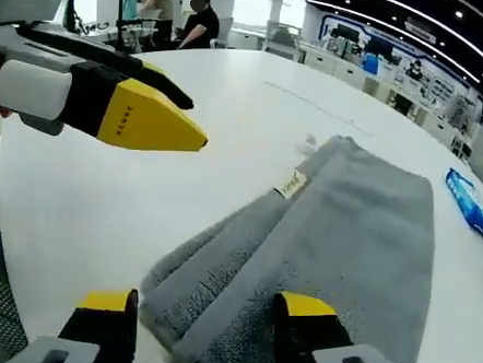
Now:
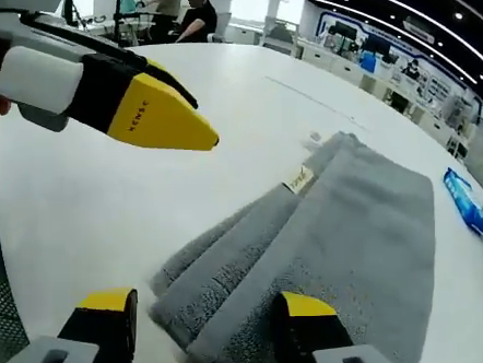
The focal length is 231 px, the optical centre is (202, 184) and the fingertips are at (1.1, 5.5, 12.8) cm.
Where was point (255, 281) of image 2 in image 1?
[242, 284]
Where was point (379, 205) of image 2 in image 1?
[372, 208]
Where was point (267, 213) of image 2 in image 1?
[255, 218]
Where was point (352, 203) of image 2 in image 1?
[344, 208]
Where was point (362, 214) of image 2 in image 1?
[354, 218]
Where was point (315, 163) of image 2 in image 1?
[308, 167]
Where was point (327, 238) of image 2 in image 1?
[316, 243]
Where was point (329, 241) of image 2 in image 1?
[318, 245]
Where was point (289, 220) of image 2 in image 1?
[277, 224]
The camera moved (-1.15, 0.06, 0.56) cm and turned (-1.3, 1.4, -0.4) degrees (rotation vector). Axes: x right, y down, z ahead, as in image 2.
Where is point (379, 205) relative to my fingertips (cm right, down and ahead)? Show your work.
Match in image 1: (372, 208)
Lens distortion: too large to triangulate
Depth ≈ 18.6 cm
Right of the camera ≈ 18.3 cm
Down from the camera ≈ 2.1 cm
From the fingertips = (right, down, depth) - fingertips = (18.3, 2.1, 18.6) - (1.1, 5.5, 12.8) = (17.2, -3.4, 5.8) cm
Between the fingers? no
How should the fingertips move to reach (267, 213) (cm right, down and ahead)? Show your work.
Match in image 1: (255, 218)
Lens distortion: small
With the camera's turn undone = (255, 218) rotated by (1.3, -1.4, 0.4) degrees = (249, 213)
Disparity in x = 249 - 267 = -18 px
Pixels from centre = 249 - 202 = 47 px
Depth = (focal length × move right - pixels from centre × move ahead) / disparity = (231 × (-1.15) - 47 × 0.56) / (-18) = (-265.65 - 26.32) / (-18) = -291.97 / (-18) = 16.2 cm
Right of the camera ≈ 4.7 cm
Down from the camera ≈ 2.1 cm
From the fingertips = (right, down, depth) - fingertips = (4.7, 2.1, 16.2) - (1.1, 5.5, 12.8) = (3.6, -3.4, 3.4) cm
Between the fingers? no
